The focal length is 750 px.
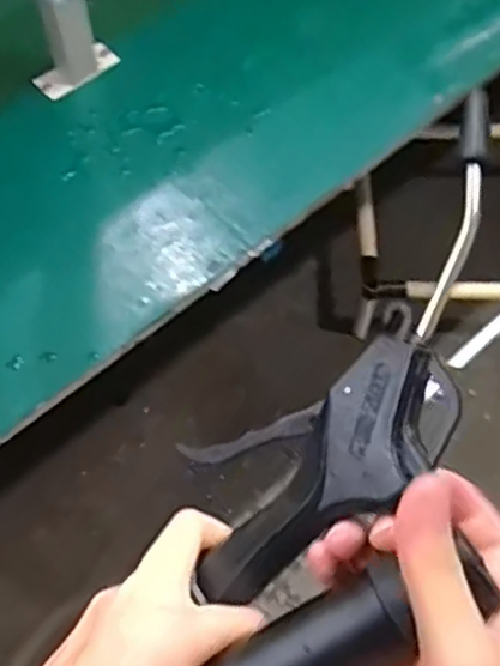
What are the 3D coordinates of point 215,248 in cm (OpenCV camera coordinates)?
(-3.6, -8.8, 77.4)

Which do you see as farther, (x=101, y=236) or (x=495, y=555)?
(x=101, y=236)

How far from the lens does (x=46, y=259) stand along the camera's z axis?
2.507 ft

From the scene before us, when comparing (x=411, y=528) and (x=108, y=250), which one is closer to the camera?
(x=411, y=528)

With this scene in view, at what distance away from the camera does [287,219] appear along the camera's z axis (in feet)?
2.63

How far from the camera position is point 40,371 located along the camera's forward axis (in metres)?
0.71

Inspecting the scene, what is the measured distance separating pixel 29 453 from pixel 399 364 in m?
1.18

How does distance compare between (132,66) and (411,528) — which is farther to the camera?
(132,66)

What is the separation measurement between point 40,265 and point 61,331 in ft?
0.26

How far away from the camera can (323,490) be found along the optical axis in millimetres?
310

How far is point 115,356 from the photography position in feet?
2.40

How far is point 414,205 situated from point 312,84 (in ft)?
2.67

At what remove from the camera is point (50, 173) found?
81.0cm

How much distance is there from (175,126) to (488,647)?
698 mm

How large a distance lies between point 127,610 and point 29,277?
50.5cm

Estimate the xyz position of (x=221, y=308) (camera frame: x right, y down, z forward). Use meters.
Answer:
(-0.055, -0.048, 1.442)

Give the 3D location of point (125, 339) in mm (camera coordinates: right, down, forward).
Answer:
(-122, 6, 732)

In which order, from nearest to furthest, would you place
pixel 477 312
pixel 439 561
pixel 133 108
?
1. pixel 439 561
2. pixel 133 108
3. pixel 477 312

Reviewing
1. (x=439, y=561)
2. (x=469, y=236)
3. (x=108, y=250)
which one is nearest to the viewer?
(x=439, y=561)

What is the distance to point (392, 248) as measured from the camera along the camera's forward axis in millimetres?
1659

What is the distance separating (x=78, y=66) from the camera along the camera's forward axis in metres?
0.84

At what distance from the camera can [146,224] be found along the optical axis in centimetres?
77.9

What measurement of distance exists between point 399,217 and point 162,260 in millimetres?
992
